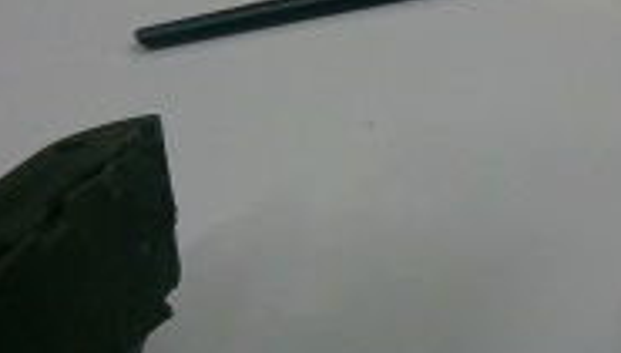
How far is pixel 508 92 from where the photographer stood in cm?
17.4

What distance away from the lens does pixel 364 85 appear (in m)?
0.179

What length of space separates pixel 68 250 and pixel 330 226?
8.3 cm

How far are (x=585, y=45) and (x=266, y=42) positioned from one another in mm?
83

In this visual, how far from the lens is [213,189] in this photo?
163 millimetres

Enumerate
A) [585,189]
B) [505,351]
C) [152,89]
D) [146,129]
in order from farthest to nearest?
[152,89] → [585,189] → [505,351] → [146,129]

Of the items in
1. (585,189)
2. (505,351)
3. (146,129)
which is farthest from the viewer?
(585,189)

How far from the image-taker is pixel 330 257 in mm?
150

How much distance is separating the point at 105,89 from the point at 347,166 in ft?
0.202

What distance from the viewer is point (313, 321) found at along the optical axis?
14.2cm

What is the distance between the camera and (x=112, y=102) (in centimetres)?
18.0

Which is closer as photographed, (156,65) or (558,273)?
(558,273)

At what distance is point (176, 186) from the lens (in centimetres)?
16.4

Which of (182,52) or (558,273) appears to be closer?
(558,273)

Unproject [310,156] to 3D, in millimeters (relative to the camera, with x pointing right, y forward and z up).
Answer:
(1, 166, 5)

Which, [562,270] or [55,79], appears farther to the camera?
[55,79]

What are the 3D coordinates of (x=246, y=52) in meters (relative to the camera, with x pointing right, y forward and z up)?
(-0.015, 0.188, 0.031)

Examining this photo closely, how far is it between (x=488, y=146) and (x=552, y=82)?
0.091 ft

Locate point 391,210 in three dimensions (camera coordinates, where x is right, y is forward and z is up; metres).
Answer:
(0.017, 0.156, -0.007)

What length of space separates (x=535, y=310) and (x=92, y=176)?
91mm

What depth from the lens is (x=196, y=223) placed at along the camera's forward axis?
6.21 inches

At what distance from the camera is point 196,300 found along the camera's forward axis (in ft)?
0.481
